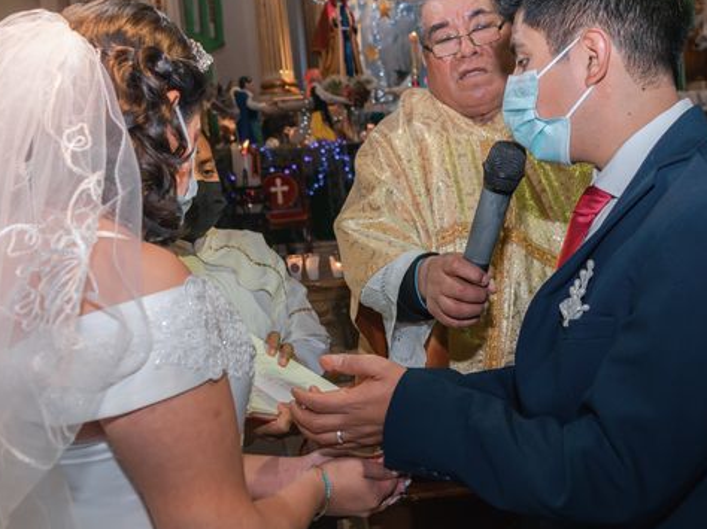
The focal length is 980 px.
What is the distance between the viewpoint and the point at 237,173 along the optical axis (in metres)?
7.58

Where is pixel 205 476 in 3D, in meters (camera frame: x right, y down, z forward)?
(-0.20, 0.29, 1.32)

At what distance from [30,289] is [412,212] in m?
1.55

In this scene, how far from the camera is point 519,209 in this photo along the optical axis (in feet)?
9.13

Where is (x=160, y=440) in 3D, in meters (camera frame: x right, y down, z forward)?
(-0.26, 0.24, 1.31)

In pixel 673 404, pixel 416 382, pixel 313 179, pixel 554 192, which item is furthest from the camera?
pixel 313 179

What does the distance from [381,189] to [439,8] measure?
0.55m

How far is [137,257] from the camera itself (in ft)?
4.45

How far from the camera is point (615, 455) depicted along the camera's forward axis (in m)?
1.30

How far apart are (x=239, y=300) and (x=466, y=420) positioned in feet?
6.81

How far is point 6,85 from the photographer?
4.74 ft

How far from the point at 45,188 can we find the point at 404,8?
936 cm

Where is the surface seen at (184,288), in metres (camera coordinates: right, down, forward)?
(-0.24, 0.03, 1.39)

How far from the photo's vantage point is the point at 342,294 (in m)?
5.84

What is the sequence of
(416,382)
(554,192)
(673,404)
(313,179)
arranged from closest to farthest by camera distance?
(673,404) → (416,382) → (554,192) → (313,179)

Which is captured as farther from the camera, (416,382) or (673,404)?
(416,382)

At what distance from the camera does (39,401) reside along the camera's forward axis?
132 centimetres

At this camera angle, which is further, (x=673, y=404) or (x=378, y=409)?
(x=378, y=409)

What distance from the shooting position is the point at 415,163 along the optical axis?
2.80 m

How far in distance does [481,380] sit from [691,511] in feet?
1.76

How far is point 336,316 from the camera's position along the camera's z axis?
5.84 metres

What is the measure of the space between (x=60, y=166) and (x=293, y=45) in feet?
32.0
